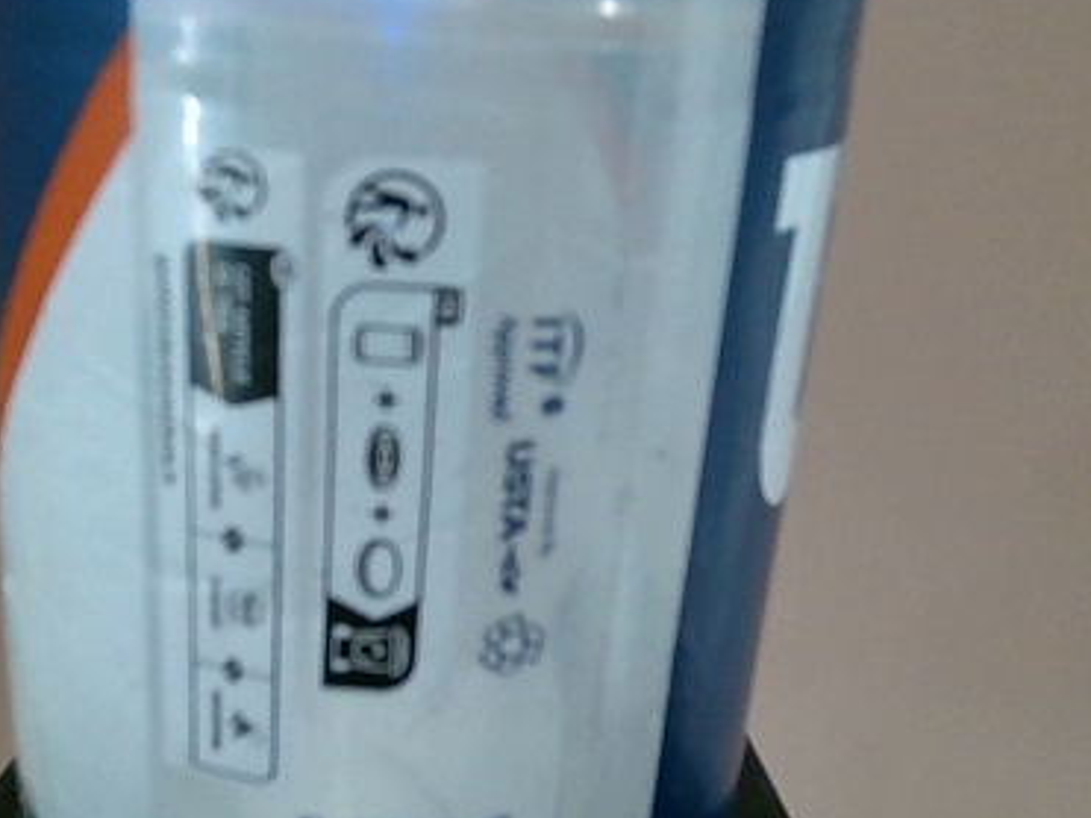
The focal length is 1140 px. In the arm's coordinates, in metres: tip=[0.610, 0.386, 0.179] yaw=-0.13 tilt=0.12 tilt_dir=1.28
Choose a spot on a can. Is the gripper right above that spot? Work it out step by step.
Can: at (410, 110)
Going straight down, the gripper lands at: (413, 536)
Error right in the picture ≈ 0.006 m
Error up in the picture ≈ 0.073 m
Picture right, in the arm's axes = (cos(yaw), sin(yaw)) = (cos(-0.13), sin(-0.13)) = (0.992, -0.130)
Picture up, in the arm's axes = (-sin(yaw), cos(yaw)) = (0.130, 0.992)
Move = error right * picture right + error up * picture up = 0.006 * (0.992, -0.130) + 0.073 * (0.130, 0.992) = (0.015, 0.072) m
Target = tip + move = (0.610, 0.386) + (0.015, 0.072) = (0.625, 0.458) m
Length of the move = sqrt(0.015^2 + 0.072^2) = 0.074 m
Lined up (within 0.02 m)? 0.074 >= 0.02, so no
